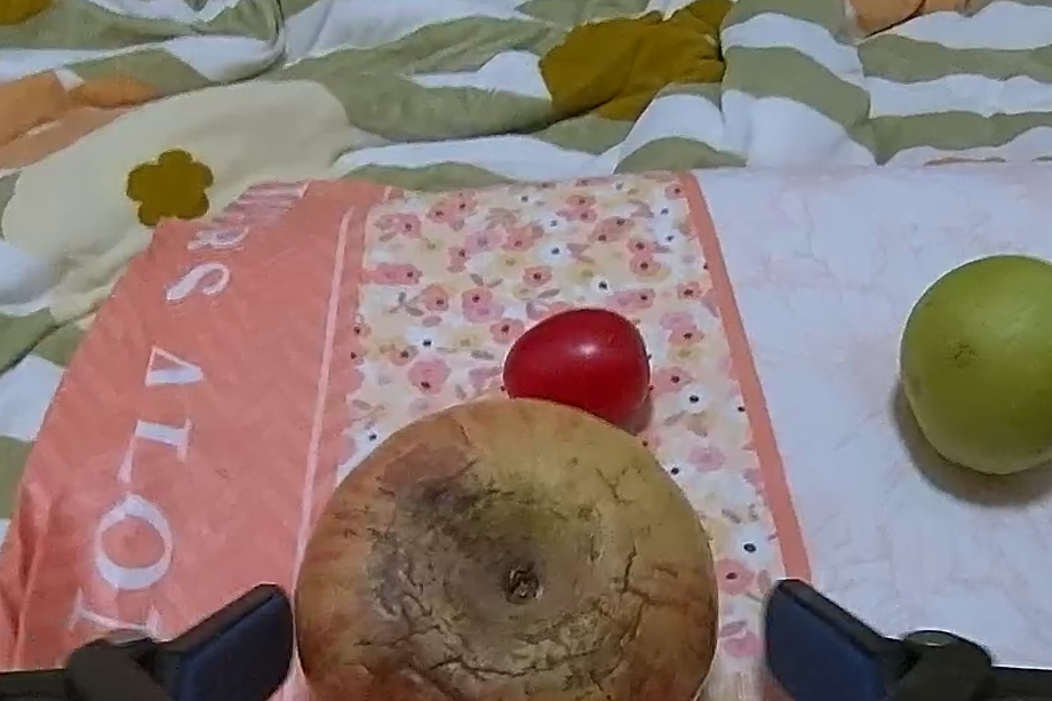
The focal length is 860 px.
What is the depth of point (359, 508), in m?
0.13
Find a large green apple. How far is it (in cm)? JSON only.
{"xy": [1001, 359], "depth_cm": 16.8}
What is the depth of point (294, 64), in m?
0.76
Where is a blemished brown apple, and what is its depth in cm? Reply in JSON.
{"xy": [505, 607], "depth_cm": 12.1}
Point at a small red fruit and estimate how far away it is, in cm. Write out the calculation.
Position in the image: (576, 363)
Opposite edges: (516, 340), (651, 379)
Span in the image = sqrt((651 - 516)^2 + (379 - 340)^2) = 141 px
Physical span: about 3.4 cm
Distance = focal length * physical span / span in the image = 860 * 3.4 / 141 = 20.7 cm
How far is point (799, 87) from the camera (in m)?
0.56
